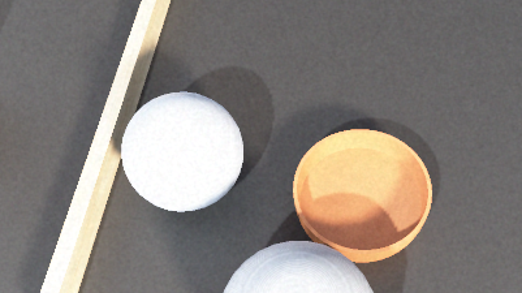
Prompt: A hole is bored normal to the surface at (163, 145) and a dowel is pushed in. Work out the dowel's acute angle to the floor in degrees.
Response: 66

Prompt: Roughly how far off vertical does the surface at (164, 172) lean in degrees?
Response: 41

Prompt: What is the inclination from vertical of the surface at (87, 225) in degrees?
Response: 2

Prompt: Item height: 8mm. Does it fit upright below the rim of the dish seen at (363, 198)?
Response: Yes.

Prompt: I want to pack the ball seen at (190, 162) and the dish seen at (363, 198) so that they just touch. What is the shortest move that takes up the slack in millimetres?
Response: 26

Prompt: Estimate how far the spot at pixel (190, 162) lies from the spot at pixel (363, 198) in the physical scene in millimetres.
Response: 92

